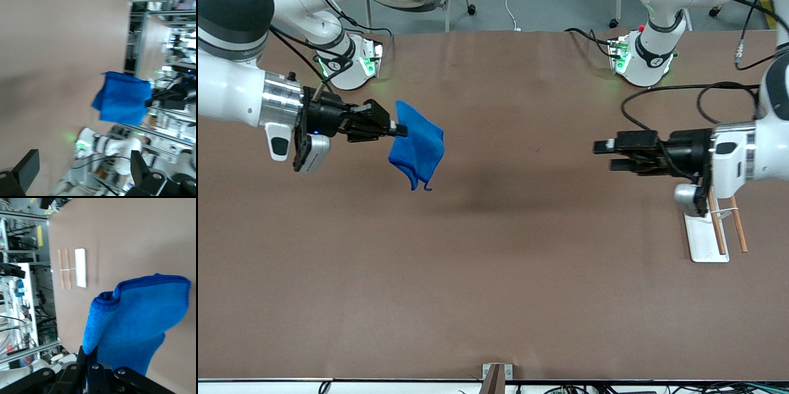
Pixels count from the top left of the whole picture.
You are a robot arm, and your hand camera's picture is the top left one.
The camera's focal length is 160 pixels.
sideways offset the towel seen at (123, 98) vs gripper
9.4 centimeters to the right

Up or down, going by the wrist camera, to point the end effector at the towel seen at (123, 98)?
up

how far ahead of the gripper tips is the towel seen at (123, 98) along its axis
31.1 centimeters

